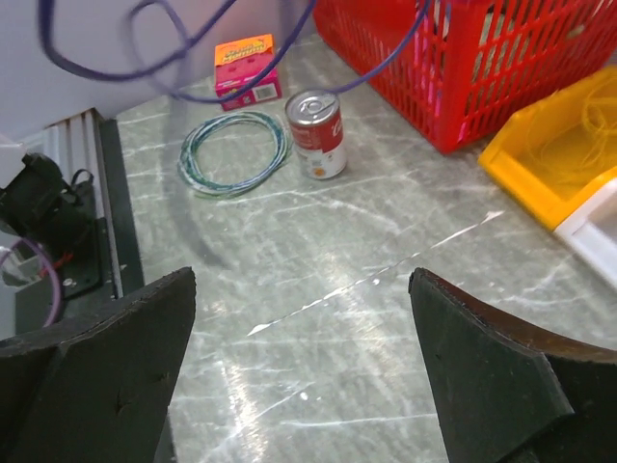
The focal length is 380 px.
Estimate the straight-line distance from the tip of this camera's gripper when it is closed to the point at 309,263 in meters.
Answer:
0.302

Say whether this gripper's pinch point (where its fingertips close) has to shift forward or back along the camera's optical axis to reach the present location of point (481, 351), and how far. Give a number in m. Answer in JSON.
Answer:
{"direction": "back", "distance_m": 0.064}

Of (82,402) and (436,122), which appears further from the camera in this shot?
(436,122)

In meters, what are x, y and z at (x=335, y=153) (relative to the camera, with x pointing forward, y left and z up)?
(0.486, -0.026, 0.097)

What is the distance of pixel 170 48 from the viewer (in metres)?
0.674

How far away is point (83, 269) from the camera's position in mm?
489

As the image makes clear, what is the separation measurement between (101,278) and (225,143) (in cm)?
26.3

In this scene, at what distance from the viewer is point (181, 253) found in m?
0.491

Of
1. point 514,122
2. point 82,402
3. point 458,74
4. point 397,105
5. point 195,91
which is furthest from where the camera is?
point 195,91

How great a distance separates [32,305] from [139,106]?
38.8 cm

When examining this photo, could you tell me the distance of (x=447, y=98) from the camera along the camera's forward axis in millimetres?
415

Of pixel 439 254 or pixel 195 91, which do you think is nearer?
pixel 439 254

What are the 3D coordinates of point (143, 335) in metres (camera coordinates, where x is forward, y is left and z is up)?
(0.103, 0.047, -0.029)

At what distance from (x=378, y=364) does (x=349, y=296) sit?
78 mm

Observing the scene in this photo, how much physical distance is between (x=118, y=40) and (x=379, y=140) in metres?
0.474

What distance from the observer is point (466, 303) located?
10.4cm

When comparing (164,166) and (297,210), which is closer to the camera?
(297,210)

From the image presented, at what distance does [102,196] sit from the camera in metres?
0.572

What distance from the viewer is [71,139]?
66.2cm

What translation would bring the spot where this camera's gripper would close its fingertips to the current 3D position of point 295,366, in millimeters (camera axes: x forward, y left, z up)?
(239, 15, -122)

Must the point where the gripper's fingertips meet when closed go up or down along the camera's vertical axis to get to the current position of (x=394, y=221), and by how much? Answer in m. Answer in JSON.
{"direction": "up", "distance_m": 0.028}

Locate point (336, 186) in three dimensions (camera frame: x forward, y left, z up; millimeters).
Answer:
(509, -28, 57)

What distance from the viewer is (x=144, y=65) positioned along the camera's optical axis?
677 mm

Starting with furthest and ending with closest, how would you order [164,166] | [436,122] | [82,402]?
[164,166]
[436,122]
[82,402]

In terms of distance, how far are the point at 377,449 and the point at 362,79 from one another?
0.495m

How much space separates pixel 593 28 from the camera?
415 mm

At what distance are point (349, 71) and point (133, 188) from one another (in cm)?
39.9
